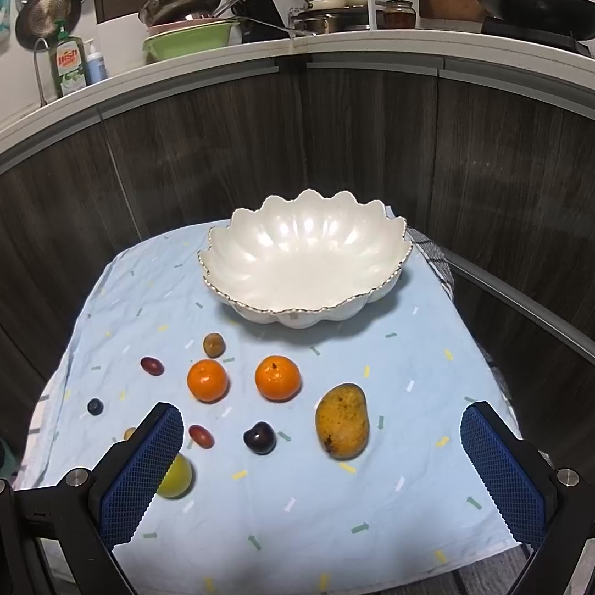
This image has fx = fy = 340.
The way the empty white scalloped bowl @ (306,256) must go, vertically in the frame, to land at the yellow mango is down.
The answer for where the empty white scalloped bowl @ (306,256) is vertically in the image relative to the light blue cloth @ (328,520) is up.
The green round fruit @ (176,477) sits, compared with the light blue cloth @ (328,520), to the left in the photo.
If the green round fruit @ (176,477) were picked up and set down at the empty white scalloped bowl @ (306,256), it would have traveled across the image to the right.
